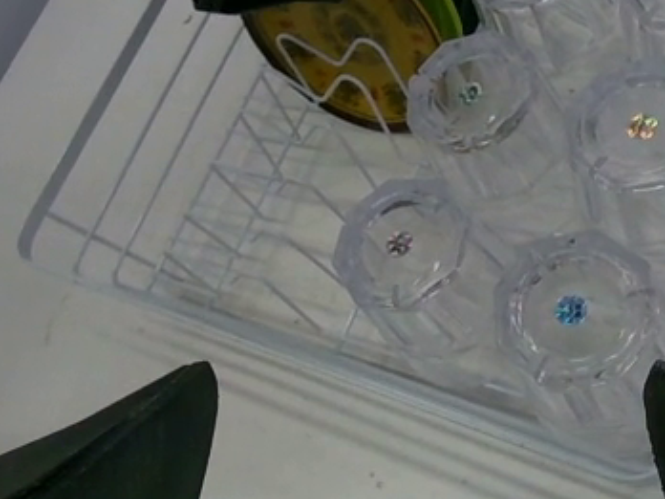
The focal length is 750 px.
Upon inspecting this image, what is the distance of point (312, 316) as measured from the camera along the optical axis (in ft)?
1.562

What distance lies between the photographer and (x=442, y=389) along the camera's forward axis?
410 mm

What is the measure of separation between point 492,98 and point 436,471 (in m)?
0.195

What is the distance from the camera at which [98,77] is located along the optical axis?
70.7 cm

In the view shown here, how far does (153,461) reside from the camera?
0.118m

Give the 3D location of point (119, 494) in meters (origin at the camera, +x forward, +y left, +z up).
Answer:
(0.106, 0.029, -0.033)

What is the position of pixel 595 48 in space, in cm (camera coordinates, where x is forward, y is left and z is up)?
(37.1, -13.4, 10.3)

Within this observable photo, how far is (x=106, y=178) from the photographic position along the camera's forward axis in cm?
64.1

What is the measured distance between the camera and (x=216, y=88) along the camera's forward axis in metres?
0.614

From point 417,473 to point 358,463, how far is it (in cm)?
3.7

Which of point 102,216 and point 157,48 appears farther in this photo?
point 157,48

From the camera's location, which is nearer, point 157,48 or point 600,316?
point 600,316

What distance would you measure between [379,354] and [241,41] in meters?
0.309

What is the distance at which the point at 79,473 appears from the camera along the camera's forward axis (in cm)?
9.5

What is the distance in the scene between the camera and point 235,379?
488mm

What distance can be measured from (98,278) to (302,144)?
0.630 ft

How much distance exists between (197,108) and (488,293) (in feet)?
1.153

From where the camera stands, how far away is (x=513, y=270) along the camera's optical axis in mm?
295

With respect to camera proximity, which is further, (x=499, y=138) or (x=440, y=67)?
(x=440, y=67)

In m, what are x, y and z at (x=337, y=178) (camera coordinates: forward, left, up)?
(0.510, -0.004, 0.047)

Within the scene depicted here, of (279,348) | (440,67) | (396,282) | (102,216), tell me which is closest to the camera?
(396,282)

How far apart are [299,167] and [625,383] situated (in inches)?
12.47

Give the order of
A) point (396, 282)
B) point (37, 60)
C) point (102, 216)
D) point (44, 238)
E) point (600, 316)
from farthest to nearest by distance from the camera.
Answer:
point (37, 60) → point (44, 238) → point (102, 216) → point (396, 282) → point (600, 316)
